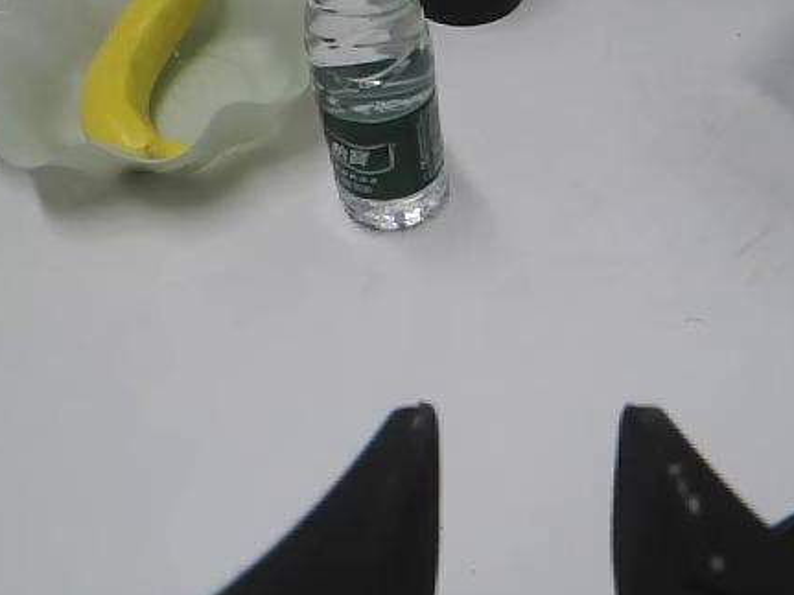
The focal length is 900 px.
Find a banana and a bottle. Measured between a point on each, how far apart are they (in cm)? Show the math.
Banana: at (150, 26), depth ≈ 54.2 cm
Bottle: at (367, 39), depth ≈ 39.9 cm
Gap in the image plane ≈ 15.5 cm
Depth gap = 54.2 - 39.9 = 14.3 cm
Distance = √(gap in the image plane² + depth gap²) = √(15.5² + 14.3²) = 21.1 cm
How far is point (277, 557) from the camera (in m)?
0.082
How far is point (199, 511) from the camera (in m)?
0.379
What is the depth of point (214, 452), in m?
0.397
